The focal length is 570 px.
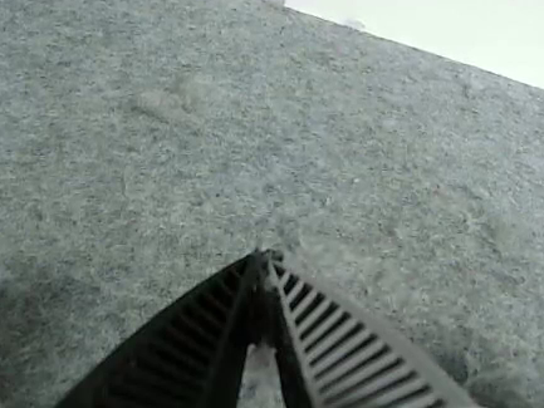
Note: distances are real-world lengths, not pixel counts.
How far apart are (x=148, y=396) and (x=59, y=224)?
0.167 meters

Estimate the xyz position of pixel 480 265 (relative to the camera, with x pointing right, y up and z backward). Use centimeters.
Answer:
(10.6, -3.1, -28.5)

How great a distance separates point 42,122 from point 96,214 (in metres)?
0.064

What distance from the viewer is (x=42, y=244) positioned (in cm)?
23.0

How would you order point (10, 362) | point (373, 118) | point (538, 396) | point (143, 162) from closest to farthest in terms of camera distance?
point (10, 362), point (538, 396), point (143, 162), point (373, 118)

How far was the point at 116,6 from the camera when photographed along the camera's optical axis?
0.364 metres

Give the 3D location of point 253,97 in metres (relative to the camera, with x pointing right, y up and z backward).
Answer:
(-0.011, 0.064, -0.336)

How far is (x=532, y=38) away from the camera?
421mm

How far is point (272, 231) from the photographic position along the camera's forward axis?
0.872 ft

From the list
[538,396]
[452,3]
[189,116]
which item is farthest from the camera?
[452,3]

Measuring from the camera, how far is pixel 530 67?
43.7 cm

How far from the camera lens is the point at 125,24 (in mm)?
353

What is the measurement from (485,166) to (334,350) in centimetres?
28.6

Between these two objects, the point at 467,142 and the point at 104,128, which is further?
the point at 467,142

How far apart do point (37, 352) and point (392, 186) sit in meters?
0.195

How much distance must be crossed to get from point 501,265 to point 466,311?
44 millimetres

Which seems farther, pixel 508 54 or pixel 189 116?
pixel 508 54

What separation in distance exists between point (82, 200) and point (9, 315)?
0.200 ft

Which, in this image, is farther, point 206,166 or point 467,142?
point 467,142

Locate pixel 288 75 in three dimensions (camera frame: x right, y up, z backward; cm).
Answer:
(1.1, 8.3, -36.2)

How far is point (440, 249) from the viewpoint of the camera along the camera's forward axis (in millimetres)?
287

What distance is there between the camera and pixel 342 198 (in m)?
0.294

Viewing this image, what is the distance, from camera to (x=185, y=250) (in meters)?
0.246
